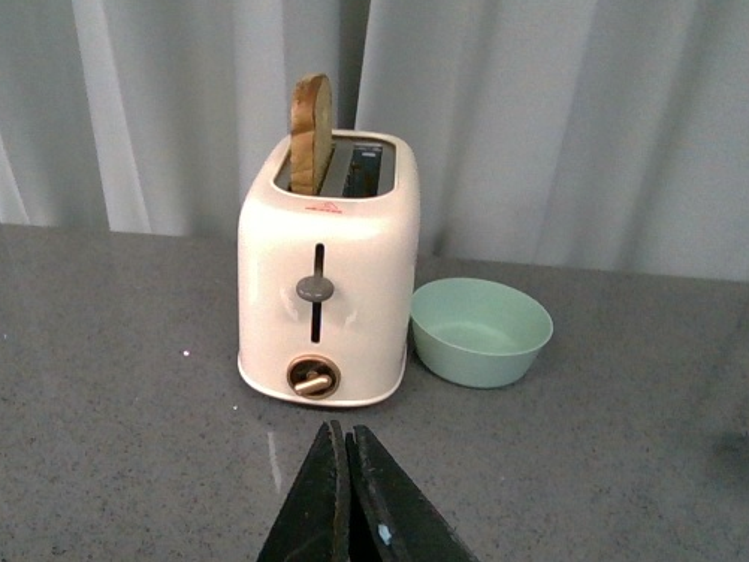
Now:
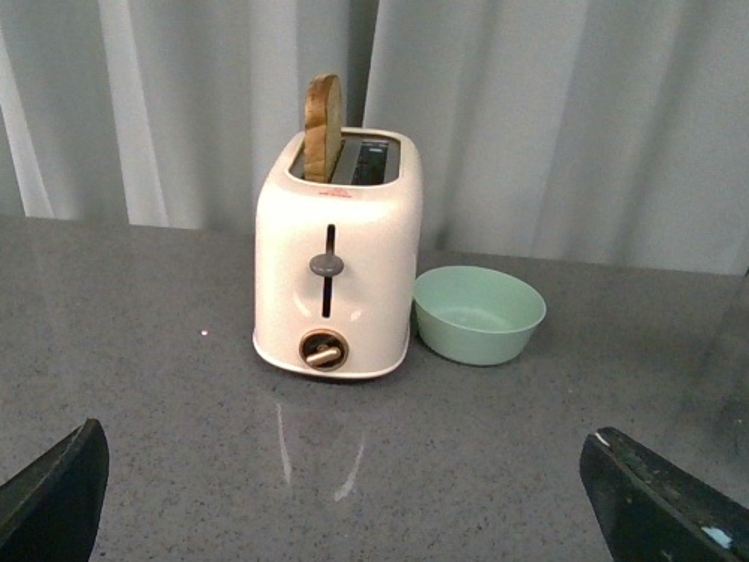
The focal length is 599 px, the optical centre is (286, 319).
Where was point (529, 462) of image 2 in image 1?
[538, 501]
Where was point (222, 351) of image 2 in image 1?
[204, 375]
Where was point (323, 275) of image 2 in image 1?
[311, 301]
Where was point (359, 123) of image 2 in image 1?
[351, 124]
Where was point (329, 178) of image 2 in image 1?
[318, 187]
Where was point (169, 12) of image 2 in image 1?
[146, 6]
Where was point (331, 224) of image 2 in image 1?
[319, 244]
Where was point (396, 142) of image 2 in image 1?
[391, 146]
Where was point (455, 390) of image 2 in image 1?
[455, 417]
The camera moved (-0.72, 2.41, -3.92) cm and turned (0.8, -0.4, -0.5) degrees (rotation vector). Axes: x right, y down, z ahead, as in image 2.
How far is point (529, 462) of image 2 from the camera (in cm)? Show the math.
Same point in image 1: (538, 501)
Lens distortion: small
Without the rotation = (538, 501) rotated by (-0.8, 0.4, 0.5) degrees = (542, 513)
Parallax in y = 513 - 462 = 51 px
Pixels from centre = 513 - 319 = 194 px
Depth = (focal length * move down - pixels from centre * move ahead) / parallax = (599 * 2.41 - 194 * (-3.92)) / 51 = (1443.59 - (-760.48)) / 51 = 2204.07 / 51 = 43.2 cm
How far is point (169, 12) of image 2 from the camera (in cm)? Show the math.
Same point in image 1: (146, 6)
Lens distortion: small
Without the rotation = (146, 6) rotated by (-0.8, 0.4, 0.5) degrees = (154, 16)
Parallax in x = 154 - 169 = -15 px
Pixels from centre = 154 - 286 = -132 px
Depth = (focal length * move right - pixels from centre * move ahead) / parallax = (599 * (-0.72) - (-132) * (-3.92)) / (-15) = (-431.28 - 517.44) / (-15) = -948.72 / (-15) = 63.2 cm
